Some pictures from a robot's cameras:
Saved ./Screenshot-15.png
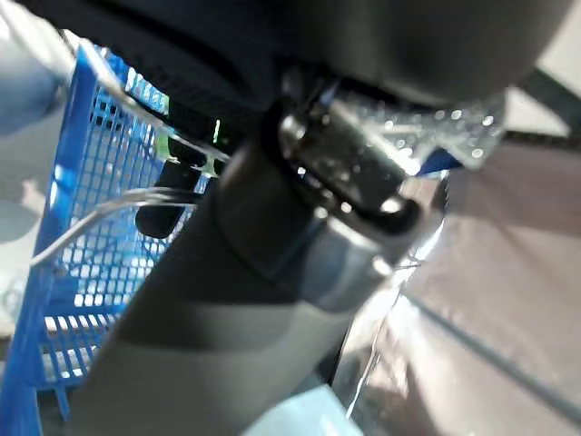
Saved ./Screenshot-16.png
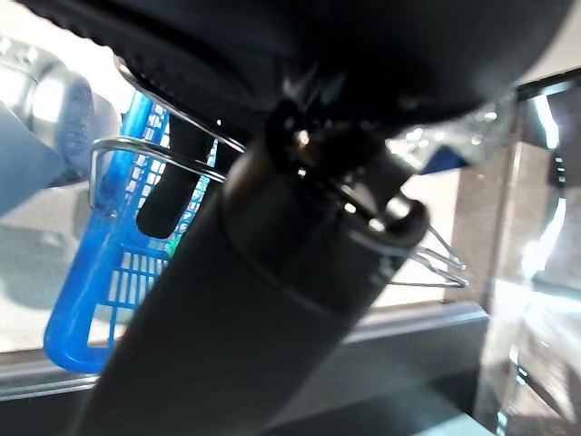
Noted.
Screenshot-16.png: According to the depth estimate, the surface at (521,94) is 61 centimeters from the camera.
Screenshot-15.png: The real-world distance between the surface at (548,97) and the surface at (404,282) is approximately 64 centimeters.
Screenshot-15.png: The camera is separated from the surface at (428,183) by 68 centimeters.
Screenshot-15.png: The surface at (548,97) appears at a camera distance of 26 centimeters.
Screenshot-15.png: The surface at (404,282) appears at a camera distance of 82 centimeters.
